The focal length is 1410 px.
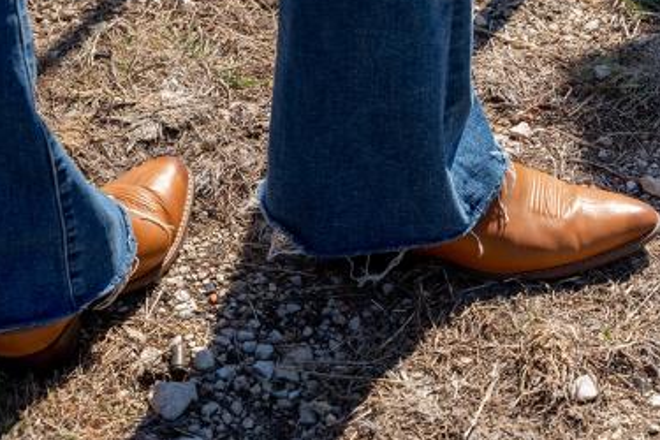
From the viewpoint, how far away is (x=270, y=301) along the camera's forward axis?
216 centimetres

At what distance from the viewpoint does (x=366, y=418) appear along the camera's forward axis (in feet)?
6.56

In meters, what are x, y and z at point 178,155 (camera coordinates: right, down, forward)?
(-0.26, -0.11, 2.40)

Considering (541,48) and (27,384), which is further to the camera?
(541,48)

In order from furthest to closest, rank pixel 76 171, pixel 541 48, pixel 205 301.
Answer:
pixel 541 48
pixel 205 301
pixel 76 171

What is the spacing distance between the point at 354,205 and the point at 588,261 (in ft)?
1.38

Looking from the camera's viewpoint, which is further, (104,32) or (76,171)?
(104,32)

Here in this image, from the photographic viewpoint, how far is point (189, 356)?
208cm

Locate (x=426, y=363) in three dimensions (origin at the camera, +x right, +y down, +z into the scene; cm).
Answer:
(14, 21, 206)

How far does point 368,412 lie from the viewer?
2005mm

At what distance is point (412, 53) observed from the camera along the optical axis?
69.7 inches

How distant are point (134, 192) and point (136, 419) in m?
0.37

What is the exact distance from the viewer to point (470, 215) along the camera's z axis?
206 centimetres

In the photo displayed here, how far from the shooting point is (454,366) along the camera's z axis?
2062mm

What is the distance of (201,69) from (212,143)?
0.62 feet

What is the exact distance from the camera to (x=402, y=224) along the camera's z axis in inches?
79.2

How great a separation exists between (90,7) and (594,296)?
1131 millimetres

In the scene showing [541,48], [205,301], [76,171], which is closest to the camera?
[76,171]

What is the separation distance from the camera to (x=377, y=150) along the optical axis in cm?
188

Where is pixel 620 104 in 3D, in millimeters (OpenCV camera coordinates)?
(509, -202, 2472)

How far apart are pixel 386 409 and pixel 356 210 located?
0.95 ft

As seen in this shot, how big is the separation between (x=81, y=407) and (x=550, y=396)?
67cm

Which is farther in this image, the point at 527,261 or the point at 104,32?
the point at 104,32
